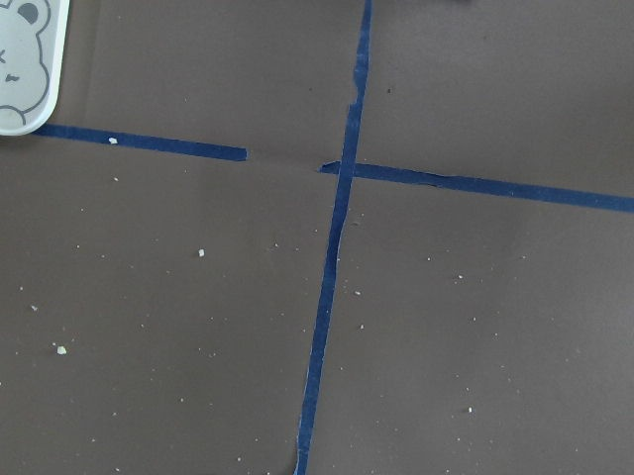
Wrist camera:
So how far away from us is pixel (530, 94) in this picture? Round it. Around 12 inches.
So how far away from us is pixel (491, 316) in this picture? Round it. Around 12 inches.
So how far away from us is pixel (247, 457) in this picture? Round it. Around 13 inches.
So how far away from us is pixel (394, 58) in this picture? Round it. Around 13 inches.
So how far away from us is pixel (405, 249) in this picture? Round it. Around 12 inches.
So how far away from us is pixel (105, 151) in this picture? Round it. Around 13 inches.
